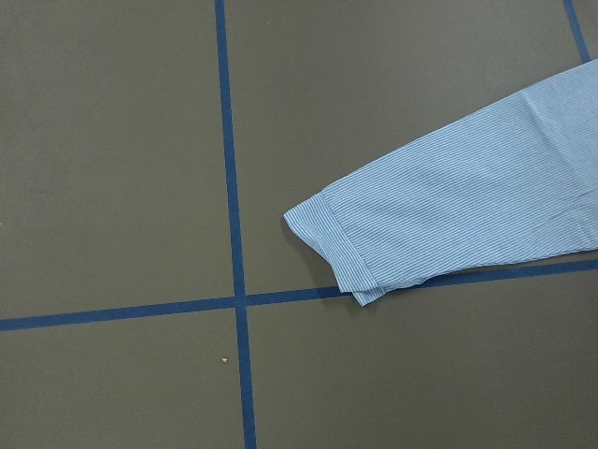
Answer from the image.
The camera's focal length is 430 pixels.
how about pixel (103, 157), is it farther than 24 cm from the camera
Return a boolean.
true
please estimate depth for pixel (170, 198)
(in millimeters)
The depth is 422 mm.
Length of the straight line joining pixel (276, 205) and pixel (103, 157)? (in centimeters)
Approximately 18 cm.
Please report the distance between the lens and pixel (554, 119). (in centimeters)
Somewhere near 46 cm.
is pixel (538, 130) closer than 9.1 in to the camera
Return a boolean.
false
